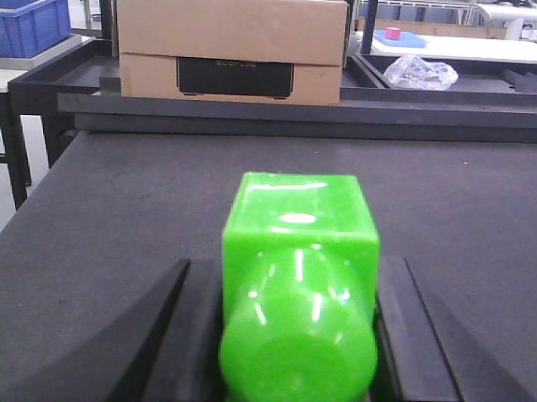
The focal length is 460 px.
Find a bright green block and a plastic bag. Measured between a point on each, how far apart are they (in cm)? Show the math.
Bright green block: pixel (300, 237), depth ≈ 8.8 cm
Plastic bag: pixel (410, 72), depth ≈ 167.5 cm
Offset across the image ≈ 54.4 cm
Depth offset = 167.5 - 8.8 = 158.7 cm
Distance = √(offset across the image² + depth offset²) = √(54.4² + 158.7²) = 167.8 cm
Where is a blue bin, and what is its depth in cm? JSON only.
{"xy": [34, 13], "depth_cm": 136.8}
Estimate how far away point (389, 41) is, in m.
2.158
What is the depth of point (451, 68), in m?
1.721
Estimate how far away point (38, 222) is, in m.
0.647
